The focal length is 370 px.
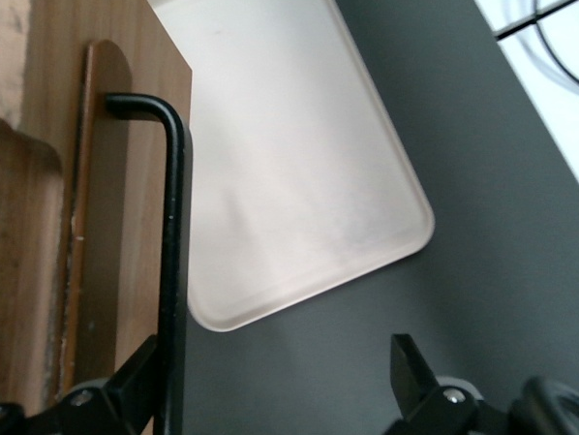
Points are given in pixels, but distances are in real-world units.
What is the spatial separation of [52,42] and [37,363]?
0.109m

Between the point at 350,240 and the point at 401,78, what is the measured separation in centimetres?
18.7

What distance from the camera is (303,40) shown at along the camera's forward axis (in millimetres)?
415

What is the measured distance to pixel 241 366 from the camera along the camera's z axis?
0.398 metres

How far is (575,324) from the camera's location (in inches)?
14.73

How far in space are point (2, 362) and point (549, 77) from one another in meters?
0.507

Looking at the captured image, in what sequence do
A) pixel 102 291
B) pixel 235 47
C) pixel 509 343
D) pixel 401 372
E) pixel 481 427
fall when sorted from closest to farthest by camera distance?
pixel 481 427 → pixel 401 372 → pixel 102 291 → pixel 509 343 → pixel 235 47

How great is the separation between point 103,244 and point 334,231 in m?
0.277

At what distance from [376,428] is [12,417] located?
1.216 ft

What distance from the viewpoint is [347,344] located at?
39.1cm

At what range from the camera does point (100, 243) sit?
14.8cm

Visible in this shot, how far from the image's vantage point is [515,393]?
0.375 meters

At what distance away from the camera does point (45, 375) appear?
0.419ft

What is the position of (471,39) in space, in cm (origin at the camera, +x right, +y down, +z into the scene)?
(20.1, -19.7, 40.1)

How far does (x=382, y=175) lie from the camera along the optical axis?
0.399 metres

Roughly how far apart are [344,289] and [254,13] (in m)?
0.325

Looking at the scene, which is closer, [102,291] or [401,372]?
[401,372]

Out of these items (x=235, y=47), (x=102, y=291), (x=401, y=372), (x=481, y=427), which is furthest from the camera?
(x=235, y=47)

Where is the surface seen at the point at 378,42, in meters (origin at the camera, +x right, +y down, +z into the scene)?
(0.099, -0.196, 0.409)

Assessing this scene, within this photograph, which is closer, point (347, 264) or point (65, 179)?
point (65, 179)

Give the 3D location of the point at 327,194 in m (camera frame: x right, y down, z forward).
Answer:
(0.041, -0.025, 0.402)

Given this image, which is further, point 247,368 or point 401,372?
point 247,368

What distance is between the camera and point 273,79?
1.361ft
